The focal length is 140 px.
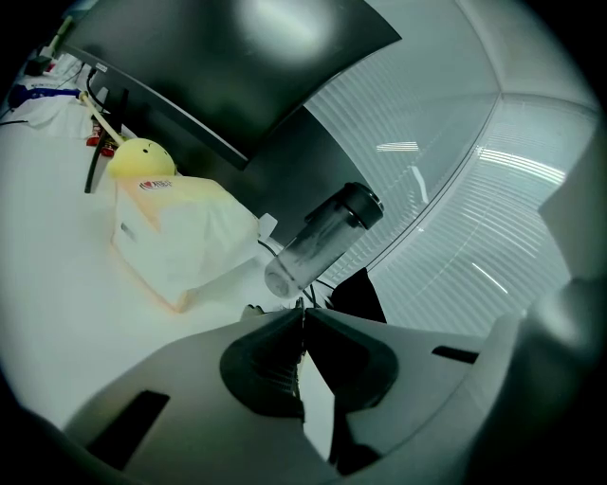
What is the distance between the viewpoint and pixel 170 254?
66mm

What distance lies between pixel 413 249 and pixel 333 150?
16.42 inches

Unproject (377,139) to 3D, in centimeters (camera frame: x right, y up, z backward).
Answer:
(18.5, 25.7, -29.3)

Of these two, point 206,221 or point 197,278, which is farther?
point 206,221

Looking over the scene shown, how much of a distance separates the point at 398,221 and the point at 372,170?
0.211m

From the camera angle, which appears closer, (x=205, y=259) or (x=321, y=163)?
(x=205, y=259)

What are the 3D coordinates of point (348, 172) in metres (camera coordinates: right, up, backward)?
(0.091, 0.139, -0.266)

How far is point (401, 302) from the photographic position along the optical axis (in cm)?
35.7

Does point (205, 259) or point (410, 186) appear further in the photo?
point (410, 186)

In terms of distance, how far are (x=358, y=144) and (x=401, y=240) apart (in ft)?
1.111

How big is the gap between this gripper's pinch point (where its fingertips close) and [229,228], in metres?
0.100

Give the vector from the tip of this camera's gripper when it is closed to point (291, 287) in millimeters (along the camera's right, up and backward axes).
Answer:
(-26, -16, -98)

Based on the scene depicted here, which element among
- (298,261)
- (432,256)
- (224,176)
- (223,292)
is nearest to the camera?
(223,292)

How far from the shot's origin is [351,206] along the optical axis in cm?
17.0

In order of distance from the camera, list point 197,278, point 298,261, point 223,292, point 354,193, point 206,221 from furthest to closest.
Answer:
point 298,261, point 354,193, point 223,292, point 206,221, point 197,278

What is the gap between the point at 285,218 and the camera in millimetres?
292

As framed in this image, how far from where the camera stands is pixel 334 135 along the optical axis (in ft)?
0.900

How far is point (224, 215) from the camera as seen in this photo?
0.126m

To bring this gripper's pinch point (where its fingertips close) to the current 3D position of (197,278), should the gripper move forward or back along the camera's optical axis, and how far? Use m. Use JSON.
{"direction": "back", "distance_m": 0.038}

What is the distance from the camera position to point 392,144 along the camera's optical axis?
0.304m

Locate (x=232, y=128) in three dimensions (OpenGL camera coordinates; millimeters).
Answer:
(-77, 123, -122)

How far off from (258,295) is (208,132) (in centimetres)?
20.8

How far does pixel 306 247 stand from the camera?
0.190 metres

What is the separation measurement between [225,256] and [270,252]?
7.36 inches

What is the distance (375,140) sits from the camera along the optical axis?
29.3 centimetres

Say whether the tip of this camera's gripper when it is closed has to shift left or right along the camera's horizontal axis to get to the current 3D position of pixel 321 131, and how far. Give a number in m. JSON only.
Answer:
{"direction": "right", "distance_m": 0.023}

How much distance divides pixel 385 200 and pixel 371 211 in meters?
0.281
